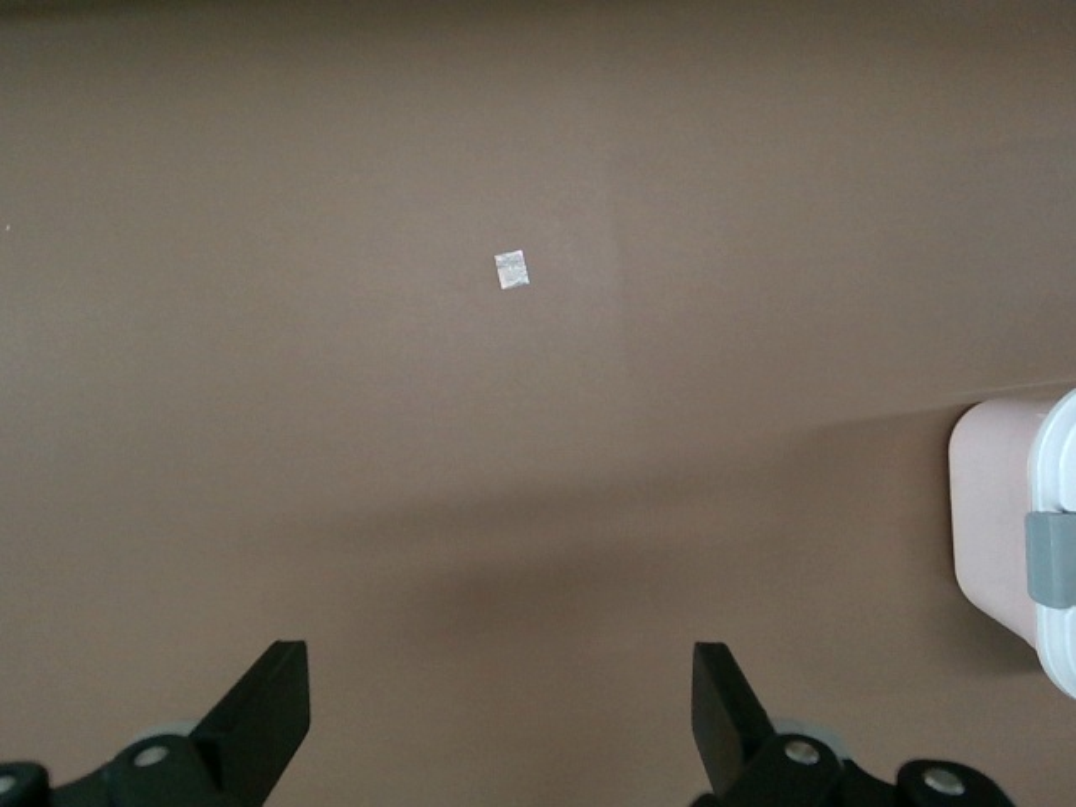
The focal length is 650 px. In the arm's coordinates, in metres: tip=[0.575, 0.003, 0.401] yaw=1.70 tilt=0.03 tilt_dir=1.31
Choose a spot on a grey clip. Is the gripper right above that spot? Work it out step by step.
Grey clip: at (1051, 530)
Going straight down, the gripper lands at: (520, 444)
Gap right in the image: about 0.360 m
Gap up in the image: about -0.051 m
Image right, in the arm's axes = (cos(yaw), sin(yaw)) = (cos(1.70), sin(1.70)) = (-0.129, 0.992)
Image up, in the arm's axes = (-sin(yaw), cos(yaw)) = (-0.992, -0.129)
Move = gap right * image right + gap up * image up = 0.360 * (-0.129, 0.992) + (-0.051) * (-0.992, -0.129) = (0.004, 0.364) m
New position = tip + move = (0.575, 0.003) + (0.004, 0.364) = (0.579, 0.367) m
Distance to move = sqrt(0.004^2 + 0.364^2) = 0.364 m
Lined up (within 0.02 m)? 0.364 >= 0.02, so no
